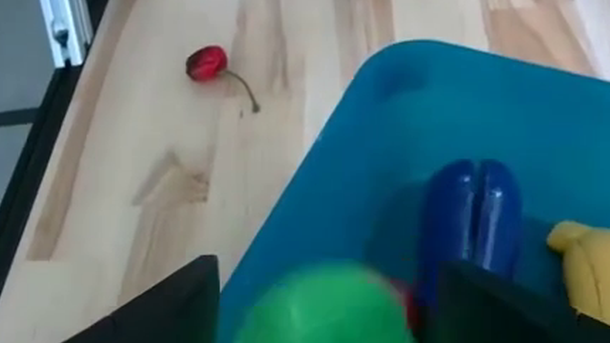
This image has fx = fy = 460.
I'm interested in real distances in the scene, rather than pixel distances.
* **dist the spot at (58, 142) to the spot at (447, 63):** 20.8 cm
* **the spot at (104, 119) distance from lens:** 25.2 cm
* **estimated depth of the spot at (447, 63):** 14.7 cm
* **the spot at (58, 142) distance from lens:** 25.1 cm
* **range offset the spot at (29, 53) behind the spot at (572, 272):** 158.8 cm
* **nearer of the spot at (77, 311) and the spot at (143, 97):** the spot at (77, 311)
